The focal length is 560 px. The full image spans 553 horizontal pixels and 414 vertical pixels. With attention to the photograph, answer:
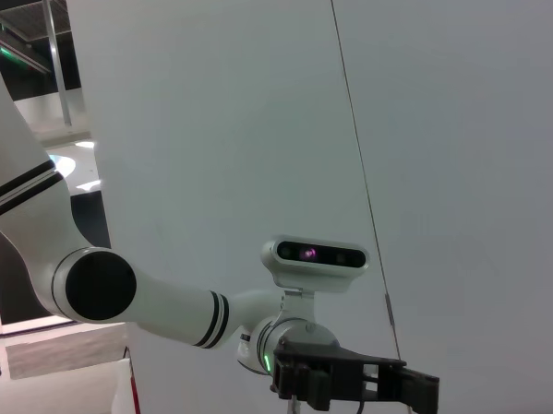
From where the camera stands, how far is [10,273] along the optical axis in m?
4.278

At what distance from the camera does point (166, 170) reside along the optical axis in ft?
2.716

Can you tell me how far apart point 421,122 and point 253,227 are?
0.281m

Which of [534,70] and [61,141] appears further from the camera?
[61,141]

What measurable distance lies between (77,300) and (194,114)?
0.404 metres

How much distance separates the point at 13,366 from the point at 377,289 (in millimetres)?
3404

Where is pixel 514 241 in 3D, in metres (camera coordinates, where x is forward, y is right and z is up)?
(0.781, 0.330, -0.047)

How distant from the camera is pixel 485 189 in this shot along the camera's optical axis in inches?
30.78

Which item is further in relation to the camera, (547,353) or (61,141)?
(61,141)

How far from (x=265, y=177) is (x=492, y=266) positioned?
0.342m

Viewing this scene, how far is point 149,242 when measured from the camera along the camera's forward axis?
834mm

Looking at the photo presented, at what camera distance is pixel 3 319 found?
14.140 feet

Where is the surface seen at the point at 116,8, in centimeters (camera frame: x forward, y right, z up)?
(82.5, -23.4, 29.1)

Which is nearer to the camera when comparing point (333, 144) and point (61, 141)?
point (333, 144)

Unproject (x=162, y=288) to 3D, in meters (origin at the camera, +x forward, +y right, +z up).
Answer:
(0.539, -0.109, -0.078)

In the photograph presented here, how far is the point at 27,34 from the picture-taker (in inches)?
149.13

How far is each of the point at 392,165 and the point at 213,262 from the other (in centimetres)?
29.5

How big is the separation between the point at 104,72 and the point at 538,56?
61.2cm

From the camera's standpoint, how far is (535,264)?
30.68 inches

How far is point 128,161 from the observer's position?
0.833m

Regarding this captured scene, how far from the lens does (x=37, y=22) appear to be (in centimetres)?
364.9
